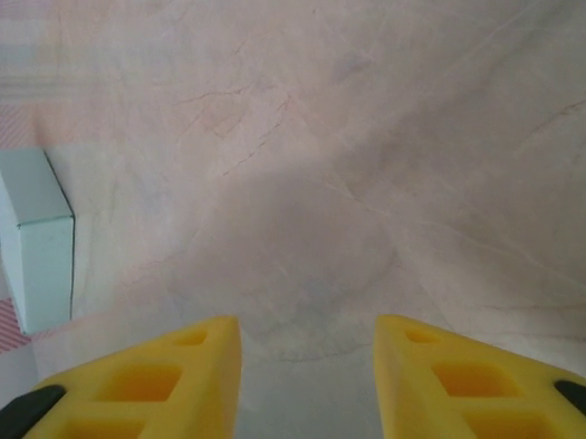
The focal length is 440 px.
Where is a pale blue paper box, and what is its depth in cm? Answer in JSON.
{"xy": [34, 210], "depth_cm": 36.0}
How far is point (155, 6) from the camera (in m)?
0.20
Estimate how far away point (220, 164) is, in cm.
18.0
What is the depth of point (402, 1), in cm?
10.5
